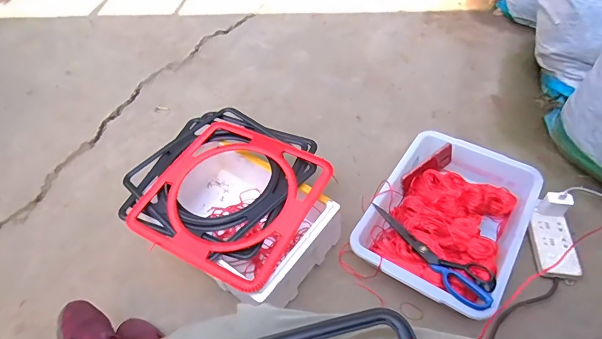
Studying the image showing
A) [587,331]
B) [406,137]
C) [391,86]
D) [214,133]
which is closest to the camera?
[587,331]

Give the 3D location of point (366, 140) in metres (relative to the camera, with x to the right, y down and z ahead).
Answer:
(0.196, -0.087, 1.157)

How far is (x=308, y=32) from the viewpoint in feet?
5.130

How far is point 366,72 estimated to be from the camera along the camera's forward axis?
1414 mm

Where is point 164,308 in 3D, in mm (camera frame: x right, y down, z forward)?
(-300, 306, 851)

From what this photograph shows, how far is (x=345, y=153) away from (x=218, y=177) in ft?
1.243

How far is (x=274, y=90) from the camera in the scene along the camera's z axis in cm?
132.8

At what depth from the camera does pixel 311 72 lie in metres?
1.340

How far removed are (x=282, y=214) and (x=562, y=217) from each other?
0.649 metres

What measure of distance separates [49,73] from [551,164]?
1754mm

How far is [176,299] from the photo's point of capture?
86.2 centimetres

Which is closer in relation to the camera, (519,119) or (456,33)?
(519,119)

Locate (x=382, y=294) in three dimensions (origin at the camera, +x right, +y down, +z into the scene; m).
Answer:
(0.177, 0.270, 0.833)

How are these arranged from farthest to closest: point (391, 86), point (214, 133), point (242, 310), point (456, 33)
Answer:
point (456, 33)
point (391, 86)
point (214, 133)
point (242, 310)

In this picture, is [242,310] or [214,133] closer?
[242,310]

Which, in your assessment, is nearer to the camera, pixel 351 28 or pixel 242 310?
pixel 242 310

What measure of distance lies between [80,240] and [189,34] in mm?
991

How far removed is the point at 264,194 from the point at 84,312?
40.8cm

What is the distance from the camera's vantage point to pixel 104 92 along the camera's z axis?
1.422m

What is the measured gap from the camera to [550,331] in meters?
0.766

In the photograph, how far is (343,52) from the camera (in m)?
1.520

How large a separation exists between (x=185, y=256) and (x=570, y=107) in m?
1.022

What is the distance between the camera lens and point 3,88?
1.427 metres
